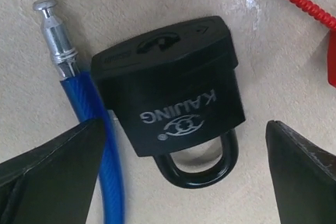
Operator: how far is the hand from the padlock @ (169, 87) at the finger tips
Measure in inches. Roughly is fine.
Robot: 1
